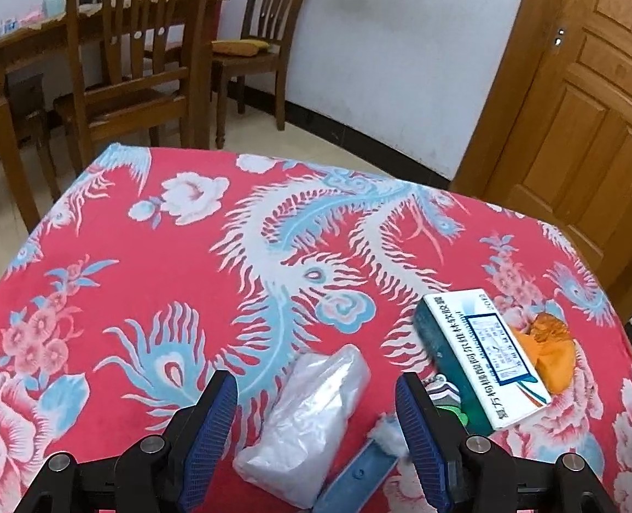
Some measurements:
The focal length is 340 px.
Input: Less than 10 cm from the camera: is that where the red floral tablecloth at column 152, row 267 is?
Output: No
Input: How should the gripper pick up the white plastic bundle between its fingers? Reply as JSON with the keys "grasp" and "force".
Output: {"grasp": "close the fingers across its narrower width, near the middle", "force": "gentle, so the plastic doesn't tear"}
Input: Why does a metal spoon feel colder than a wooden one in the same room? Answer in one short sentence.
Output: Metal conducts heat away from your hand faster than wood does.
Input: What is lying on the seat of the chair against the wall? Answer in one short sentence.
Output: A yellow cushion is on the seat of that chair.
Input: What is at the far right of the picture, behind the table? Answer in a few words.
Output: A brown wooden door
